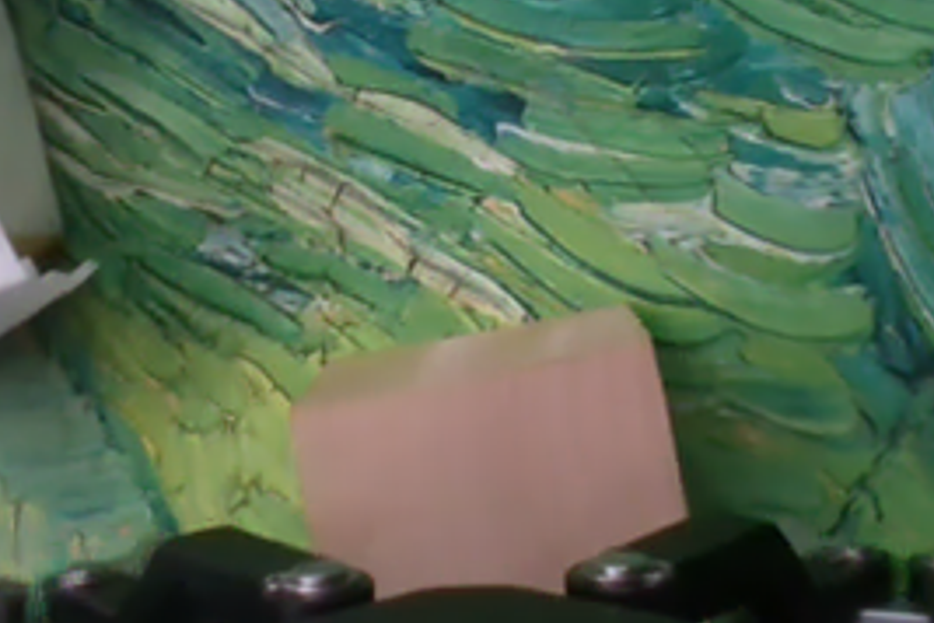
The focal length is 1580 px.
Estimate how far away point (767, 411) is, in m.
0.31
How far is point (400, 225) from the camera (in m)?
0.31
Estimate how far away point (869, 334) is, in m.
0.31
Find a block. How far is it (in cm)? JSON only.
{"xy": [480, 442], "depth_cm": 24.9}
